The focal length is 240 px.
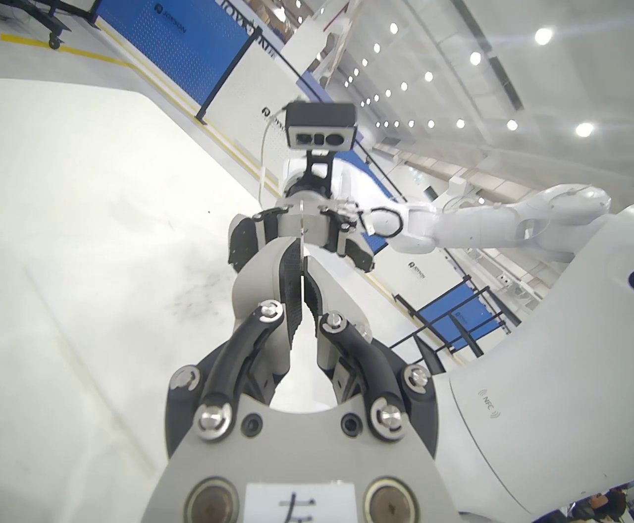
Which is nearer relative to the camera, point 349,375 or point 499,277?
point 349,375

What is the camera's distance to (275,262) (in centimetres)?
9.9

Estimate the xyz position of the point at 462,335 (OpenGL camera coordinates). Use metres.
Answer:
(1.193, -0.571, -1.792)

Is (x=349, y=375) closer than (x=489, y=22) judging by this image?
Yes

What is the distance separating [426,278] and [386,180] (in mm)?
1761

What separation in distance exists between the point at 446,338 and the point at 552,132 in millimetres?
3922

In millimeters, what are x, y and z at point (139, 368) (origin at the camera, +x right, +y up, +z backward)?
(-149, -95, -201)

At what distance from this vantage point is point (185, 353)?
0.788ft

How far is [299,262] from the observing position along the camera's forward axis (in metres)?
0.118

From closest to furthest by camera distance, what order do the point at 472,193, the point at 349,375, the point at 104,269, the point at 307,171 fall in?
the point at 349,375 → the point at 104,269 → the point at 307,171 → the point at 472,193

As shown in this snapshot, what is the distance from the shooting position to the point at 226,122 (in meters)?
2.714

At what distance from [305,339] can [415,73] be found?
6.640 meters

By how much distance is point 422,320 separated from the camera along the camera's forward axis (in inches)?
166.11

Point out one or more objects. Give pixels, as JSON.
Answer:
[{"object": "thin silver metal key", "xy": [301, 237]}]

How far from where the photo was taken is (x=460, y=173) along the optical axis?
5.481m

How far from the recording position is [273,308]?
84 millimetres

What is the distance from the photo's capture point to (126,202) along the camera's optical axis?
0.994 feet

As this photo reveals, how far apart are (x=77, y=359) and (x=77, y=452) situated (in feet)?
0.214
